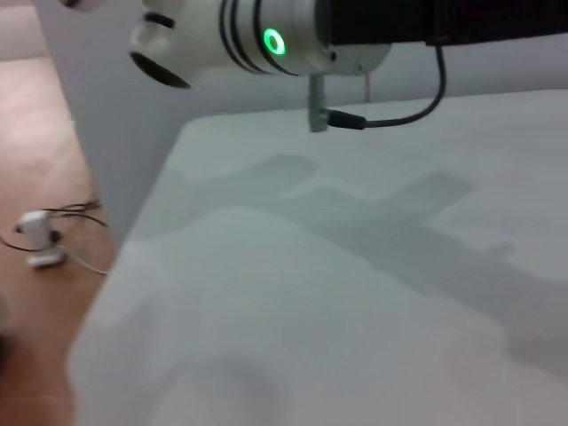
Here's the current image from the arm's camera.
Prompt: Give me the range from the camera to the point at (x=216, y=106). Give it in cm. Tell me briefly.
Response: The estimated depth of the point at (x=216, y=106) from the camera is 69.6 cm.

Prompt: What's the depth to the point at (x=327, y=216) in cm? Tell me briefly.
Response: From where the picture was taken, the point at (x=327, y=216) is about 48.7 cm away.

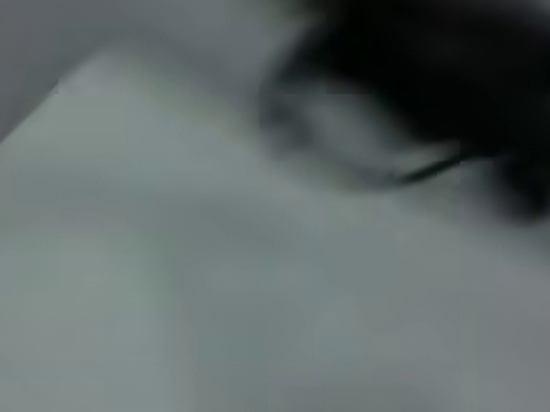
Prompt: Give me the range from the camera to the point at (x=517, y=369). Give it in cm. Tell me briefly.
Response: The estimated depth of the point at (x=517, y=369) from the camera is 65.6 cm.

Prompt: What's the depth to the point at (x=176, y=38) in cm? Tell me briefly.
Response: From where the picture was taken, the point at (x=176, y=38) is about 79.0 cm away.

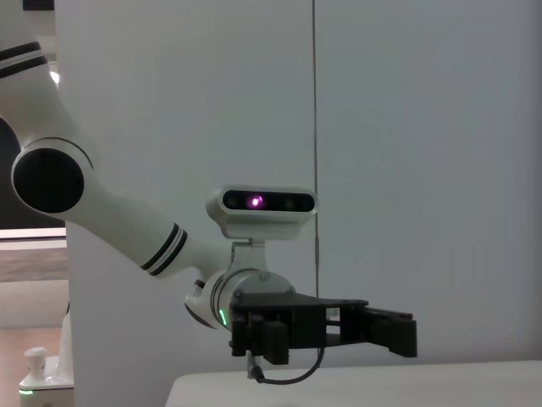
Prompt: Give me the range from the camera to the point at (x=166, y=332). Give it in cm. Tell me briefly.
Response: The estimated depth of the point at (x=166, y=332) from the camera is 81.5 cm.

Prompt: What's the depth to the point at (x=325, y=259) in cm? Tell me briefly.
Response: From where the picture was taken, the point at (x=325, y=259) is about 81.3 cm away.

